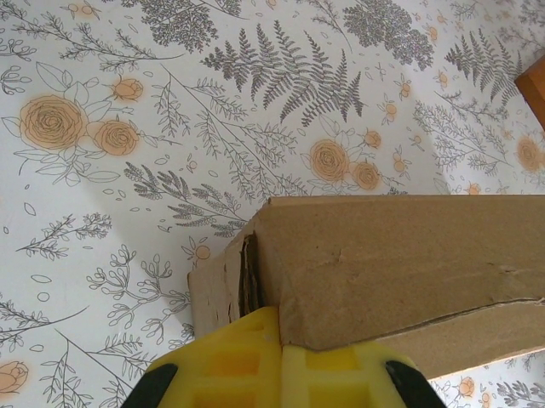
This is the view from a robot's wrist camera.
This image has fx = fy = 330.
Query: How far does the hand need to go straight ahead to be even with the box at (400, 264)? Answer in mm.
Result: 8 millimeters
